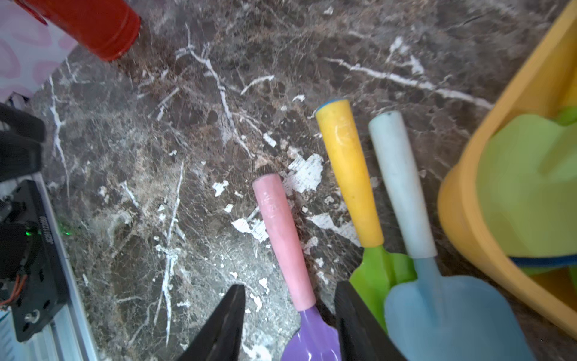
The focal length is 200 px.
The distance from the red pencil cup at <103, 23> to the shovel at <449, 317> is 0.488 m.
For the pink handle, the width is 0.022 m.
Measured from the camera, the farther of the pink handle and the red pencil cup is the red pencil cup.
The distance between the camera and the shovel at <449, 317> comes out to 0.130 m.
